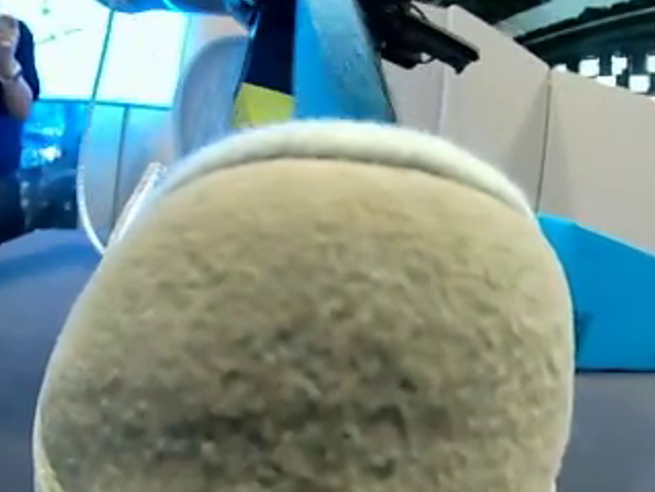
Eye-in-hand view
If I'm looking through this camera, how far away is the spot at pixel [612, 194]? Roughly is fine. 1.9 m
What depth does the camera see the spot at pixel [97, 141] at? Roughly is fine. 1.8 m
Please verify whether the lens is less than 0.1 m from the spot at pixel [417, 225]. yes
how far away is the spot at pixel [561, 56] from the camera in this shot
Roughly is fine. 5.3 m
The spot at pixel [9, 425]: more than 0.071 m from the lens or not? yes
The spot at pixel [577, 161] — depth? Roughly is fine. 2.0 m
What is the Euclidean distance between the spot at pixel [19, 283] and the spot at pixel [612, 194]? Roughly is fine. 2.4 m
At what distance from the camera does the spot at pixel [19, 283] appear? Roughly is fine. 0.4 m
